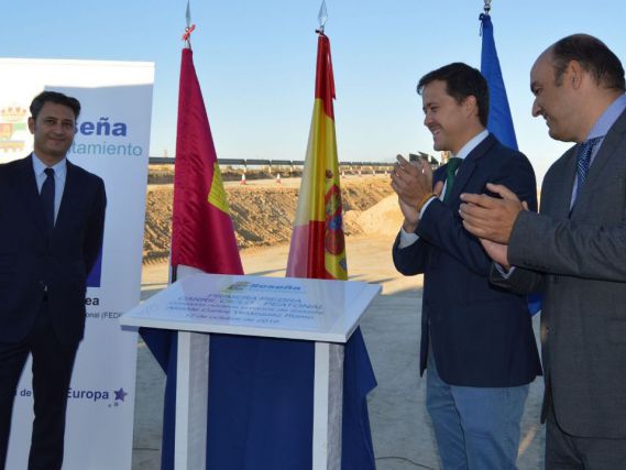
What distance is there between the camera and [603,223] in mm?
1661

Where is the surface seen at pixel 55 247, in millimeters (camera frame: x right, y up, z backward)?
(-1286, -61, -3210)

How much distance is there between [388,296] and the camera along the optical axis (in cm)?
987

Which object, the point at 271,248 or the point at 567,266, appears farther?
the point at 271,248

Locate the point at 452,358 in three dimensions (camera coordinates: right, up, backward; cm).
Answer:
(54, -48, -242)

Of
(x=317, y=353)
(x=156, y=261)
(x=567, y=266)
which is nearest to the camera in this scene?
(x=567, y=266)

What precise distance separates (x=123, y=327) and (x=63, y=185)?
99 centimetres

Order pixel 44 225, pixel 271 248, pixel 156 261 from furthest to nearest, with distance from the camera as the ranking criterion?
pixel 271 248 > pixel 156 261 > pixel 44 225

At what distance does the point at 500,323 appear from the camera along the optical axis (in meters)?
2.38

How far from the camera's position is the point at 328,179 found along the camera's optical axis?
4.26 metres

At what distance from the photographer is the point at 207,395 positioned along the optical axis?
269cm

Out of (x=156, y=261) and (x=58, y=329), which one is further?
(x=156, y=261)

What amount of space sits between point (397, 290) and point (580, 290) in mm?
8785

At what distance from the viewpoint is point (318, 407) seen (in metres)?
2.32

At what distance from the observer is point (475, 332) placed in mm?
2385

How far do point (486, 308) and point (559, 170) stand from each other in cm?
61

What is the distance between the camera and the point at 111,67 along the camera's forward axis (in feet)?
12.9

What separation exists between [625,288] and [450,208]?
2.64 ft

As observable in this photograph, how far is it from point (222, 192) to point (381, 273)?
334 inches

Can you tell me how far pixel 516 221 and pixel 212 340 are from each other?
59.2 inches

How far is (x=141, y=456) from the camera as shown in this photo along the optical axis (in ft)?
13.5

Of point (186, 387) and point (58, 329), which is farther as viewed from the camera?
point (58, 329)

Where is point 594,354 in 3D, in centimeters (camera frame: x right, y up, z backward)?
(78, -33, -172)
